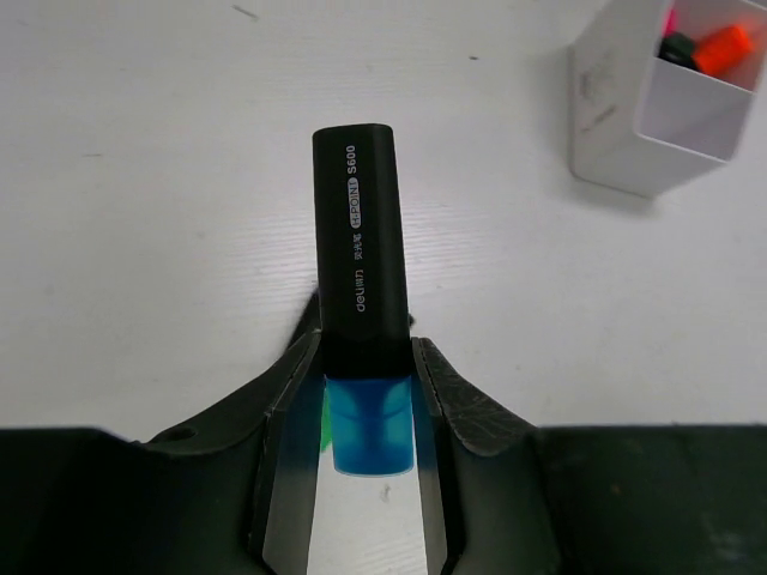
width of the blue-ended marker at <361, 254> (cm) = 2.6
the blue-ended marker at <361, 254> measured length (cm) = 9.8
